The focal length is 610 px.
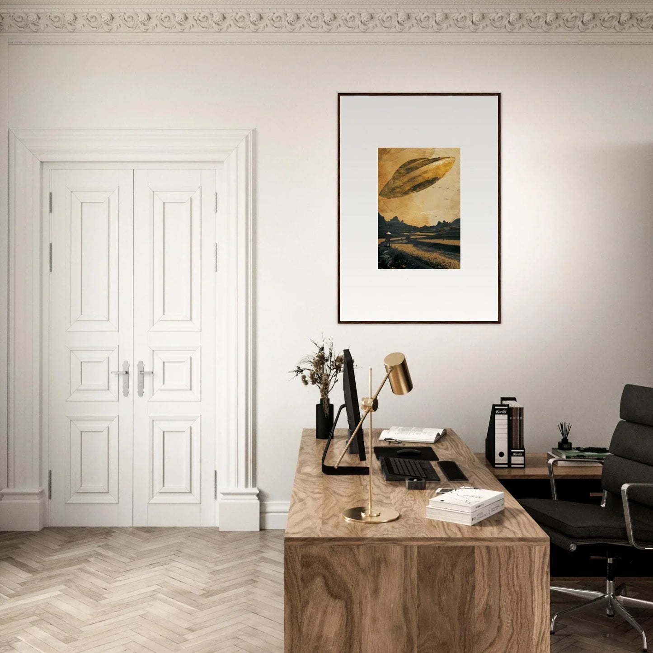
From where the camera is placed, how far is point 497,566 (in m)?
1.85

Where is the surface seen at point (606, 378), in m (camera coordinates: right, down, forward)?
(1.84, 0.34, 4.03)

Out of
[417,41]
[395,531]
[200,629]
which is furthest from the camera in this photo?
[417,41]

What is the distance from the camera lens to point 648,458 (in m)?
2.91

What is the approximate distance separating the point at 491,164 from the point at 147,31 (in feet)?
7.84

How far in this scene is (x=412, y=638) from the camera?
1.85m

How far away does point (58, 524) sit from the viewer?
4094 mm

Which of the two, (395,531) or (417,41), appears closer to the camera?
(395,531)

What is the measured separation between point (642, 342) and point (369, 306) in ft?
5.91

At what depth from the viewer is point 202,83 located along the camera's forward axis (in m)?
3.98

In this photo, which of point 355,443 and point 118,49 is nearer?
point 355,443

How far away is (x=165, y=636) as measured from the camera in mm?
2703

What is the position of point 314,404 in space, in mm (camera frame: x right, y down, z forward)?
(-78, 513, 4051)

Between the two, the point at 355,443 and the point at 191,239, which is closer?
the point at 355,443

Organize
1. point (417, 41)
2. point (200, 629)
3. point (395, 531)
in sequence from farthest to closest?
point (417, 41)
point (200, 629)
point (395, 531)

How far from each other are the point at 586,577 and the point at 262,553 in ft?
5.91

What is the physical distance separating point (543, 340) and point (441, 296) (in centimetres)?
73

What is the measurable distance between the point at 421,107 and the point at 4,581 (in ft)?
12.1

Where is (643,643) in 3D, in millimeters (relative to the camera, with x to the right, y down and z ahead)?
(1344, 1344, 2600)

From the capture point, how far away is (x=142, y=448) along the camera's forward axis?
410cm

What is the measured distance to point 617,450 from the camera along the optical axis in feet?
10.2

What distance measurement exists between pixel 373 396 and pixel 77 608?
6.42 feet

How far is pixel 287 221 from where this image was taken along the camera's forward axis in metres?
4.01
